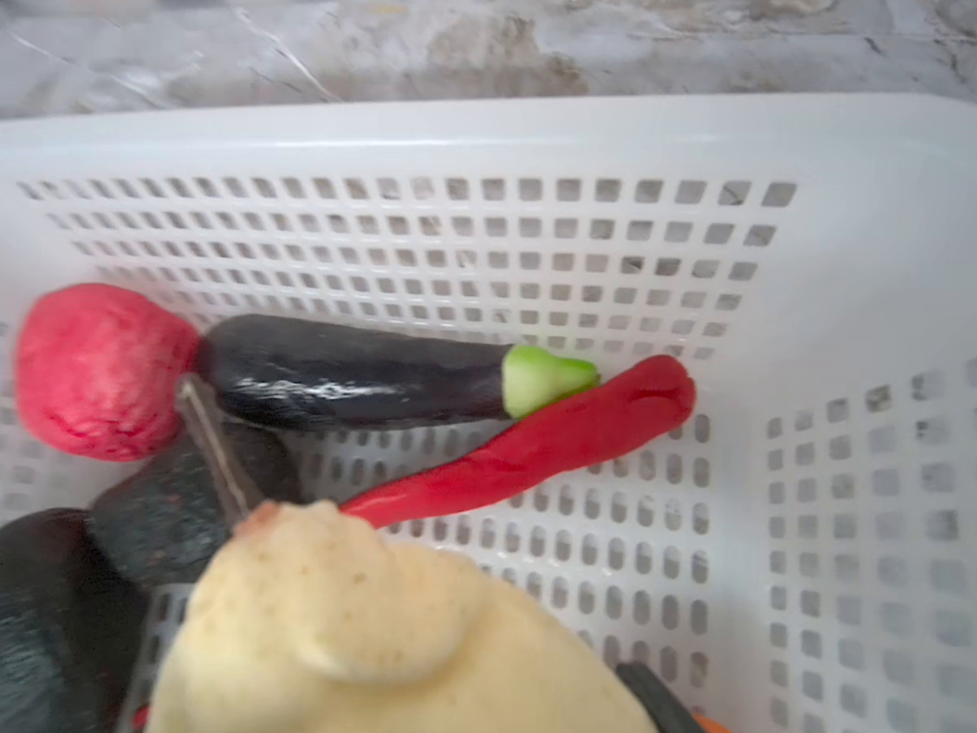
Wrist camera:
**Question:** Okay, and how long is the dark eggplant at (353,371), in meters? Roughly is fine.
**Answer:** ~0.14 meters

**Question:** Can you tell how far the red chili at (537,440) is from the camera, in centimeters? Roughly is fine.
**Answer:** ~20 centimeters

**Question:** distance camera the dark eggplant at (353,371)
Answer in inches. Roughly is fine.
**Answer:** ~8 inches

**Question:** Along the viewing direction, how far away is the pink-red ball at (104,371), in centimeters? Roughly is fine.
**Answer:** ~20 centimeters

